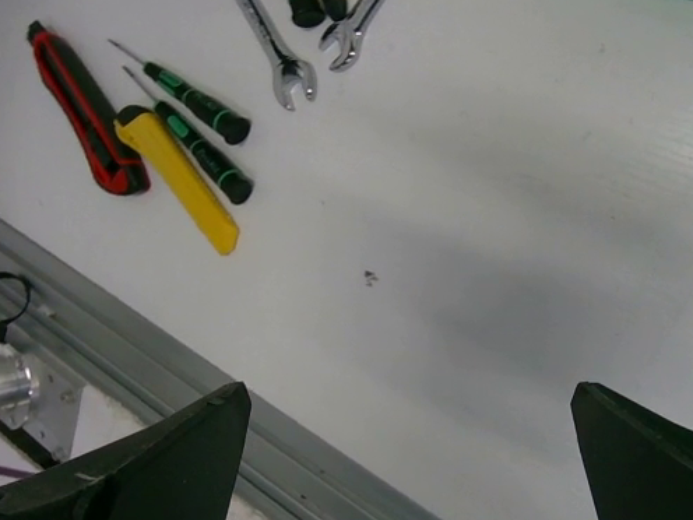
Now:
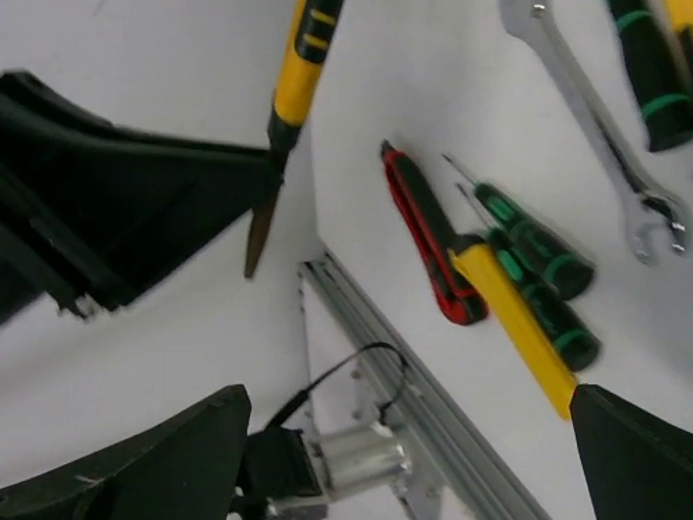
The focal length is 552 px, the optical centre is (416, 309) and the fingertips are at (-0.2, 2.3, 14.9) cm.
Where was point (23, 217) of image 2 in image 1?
out of view
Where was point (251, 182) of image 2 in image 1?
out of view
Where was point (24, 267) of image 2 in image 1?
out of view
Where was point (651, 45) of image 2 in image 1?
out of view
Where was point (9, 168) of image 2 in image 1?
out of view
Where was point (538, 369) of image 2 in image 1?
[200, 215]
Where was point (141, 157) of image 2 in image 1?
out of view
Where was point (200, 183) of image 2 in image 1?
out of view
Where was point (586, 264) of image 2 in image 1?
[244, 117]
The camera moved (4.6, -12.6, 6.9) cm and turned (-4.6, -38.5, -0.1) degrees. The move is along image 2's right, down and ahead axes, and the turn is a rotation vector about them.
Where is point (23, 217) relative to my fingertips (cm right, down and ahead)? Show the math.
Match in image 1: out of view, so can't triangulate
Depth ≈ 20.6 cm
Right of the camera ≈ -14.9 cm
Down from the camera ≈ -3.5 cm
From the fingertips = (right, down, depth) - fingertips = (-14.9, -3.5, 20.6) - (-0.2, 2.3, 14.9) = (-14.7, -5.8, 5.7) cm
Between the fingers? no
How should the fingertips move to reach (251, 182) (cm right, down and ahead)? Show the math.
Match in image 1: out of view, so can't triangulate
Depth ≈ 23.5 cm
Right of the camera = (x - centre x) · depth / focal length = (251 - 416) · 23.5 / 552 = -7.0 cm
Down from the camera = (y - centre y) · depth / focal length = (182 - 309) · 23.5 / 552 = -5.4 cm
From the fingertips = (right, down, depth) - fingertips = (-7.0, -5.4, 23.5) - (-0.2, 2.3, 14.9) = (-6.8, -7.7, 8.6) cm
Between the fingers? no
